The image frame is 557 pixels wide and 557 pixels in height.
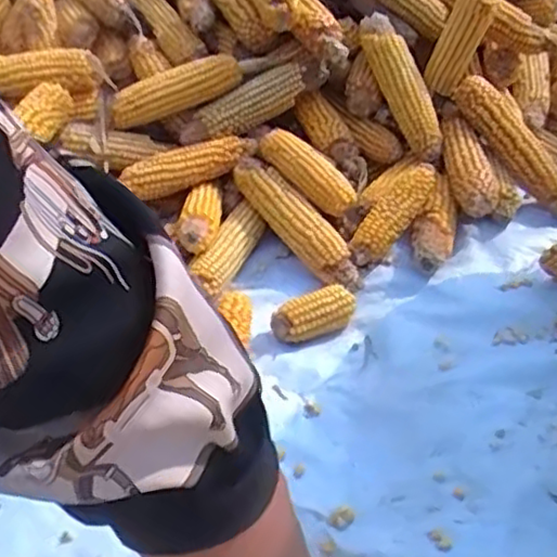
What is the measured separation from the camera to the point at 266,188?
824 mm

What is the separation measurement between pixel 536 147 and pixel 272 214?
12.67 inches

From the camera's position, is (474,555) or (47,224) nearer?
(47,224)

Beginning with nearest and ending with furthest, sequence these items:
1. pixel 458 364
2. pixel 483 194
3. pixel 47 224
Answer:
pixel 47 224, pixel 458 364, pixel 483 194

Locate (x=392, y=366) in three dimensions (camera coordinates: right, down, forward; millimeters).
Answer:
(116, 89, 706)

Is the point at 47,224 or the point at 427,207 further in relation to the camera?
the point at 427,207

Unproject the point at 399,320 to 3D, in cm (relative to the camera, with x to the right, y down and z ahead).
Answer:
(12.9, 4.4, 74.4)

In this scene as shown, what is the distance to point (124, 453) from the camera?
0.884ft

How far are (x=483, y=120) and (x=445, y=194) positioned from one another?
11.3cm

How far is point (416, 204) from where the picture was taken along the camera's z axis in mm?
794

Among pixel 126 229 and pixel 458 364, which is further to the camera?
pixel 458 364

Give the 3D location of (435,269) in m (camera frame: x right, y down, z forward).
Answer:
(0.169, -0.010, 0.748)

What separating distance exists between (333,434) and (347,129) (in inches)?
15.55

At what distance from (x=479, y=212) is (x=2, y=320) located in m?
0.64

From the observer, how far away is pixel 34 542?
610 mm

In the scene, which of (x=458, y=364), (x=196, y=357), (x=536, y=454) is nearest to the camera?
(x=196, y=357)

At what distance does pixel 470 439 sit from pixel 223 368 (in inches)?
15.52

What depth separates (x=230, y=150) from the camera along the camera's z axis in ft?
2.75

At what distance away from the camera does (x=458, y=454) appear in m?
0.60

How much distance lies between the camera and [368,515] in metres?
0.59

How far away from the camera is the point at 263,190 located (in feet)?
2.71

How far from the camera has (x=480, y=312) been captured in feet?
2.42

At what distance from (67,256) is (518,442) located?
48.8 centimetres
